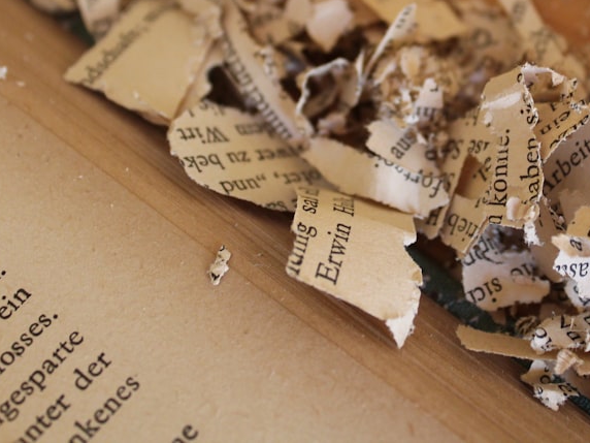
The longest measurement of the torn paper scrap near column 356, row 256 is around 2.3 cm.
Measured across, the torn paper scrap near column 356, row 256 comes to 1.5 cm.
